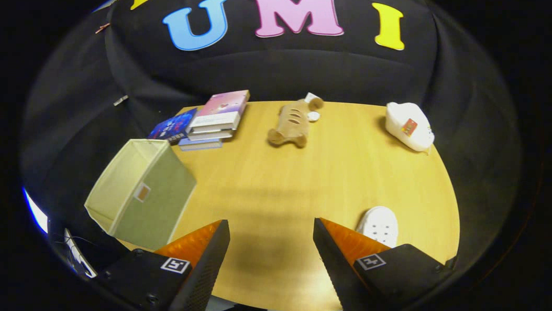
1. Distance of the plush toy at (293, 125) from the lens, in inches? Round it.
approx. 19 inches
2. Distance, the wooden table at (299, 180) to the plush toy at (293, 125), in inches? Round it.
approx. 7 inches
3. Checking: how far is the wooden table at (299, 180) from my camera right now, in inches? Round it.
approx. 16 inches
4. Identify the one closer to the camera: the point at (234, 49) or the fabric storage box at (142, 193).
the fabric storage box at (142, 193)
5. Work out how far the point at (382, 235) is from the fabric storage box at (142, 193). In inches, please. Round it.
approx. 19 inches
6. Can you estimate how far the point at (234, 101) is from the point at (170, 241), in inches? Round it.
approx. 22 inches
